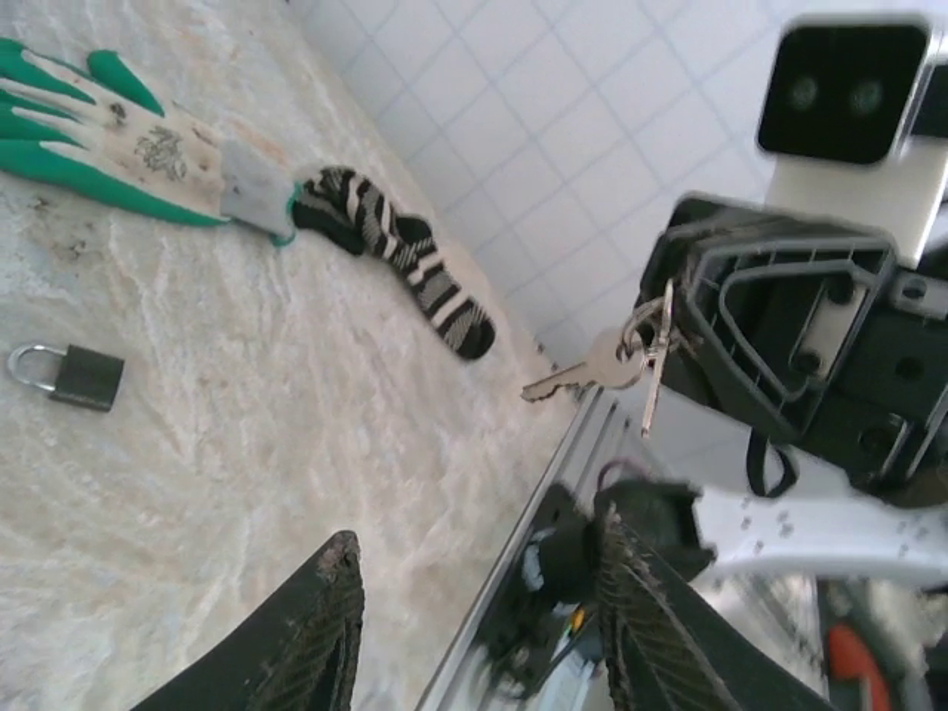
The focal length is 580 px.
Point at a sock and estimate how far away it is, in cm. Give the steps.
Position in the image: (400, 240)
Edges: (309, 182), (493, 329)
Size in pixels = sqrt((493 - 309)**2 + (329 - 182)**2) = 236 px
Physical size ~ 22.6 cm
Distance from the camera = focal length * physical size / size in pixels = 580 * 22.6 / 236 = 55.5 cm
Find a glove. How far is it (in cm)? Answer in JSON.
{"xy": [91, 132], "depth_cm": 36.7}
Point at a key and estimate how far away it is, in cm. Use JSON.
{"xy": [608, 369], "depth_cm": 15.1}
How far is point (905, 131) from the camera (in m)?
0.171
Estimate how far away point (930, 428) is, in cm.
16.8
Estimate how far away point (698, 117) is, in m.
0.597
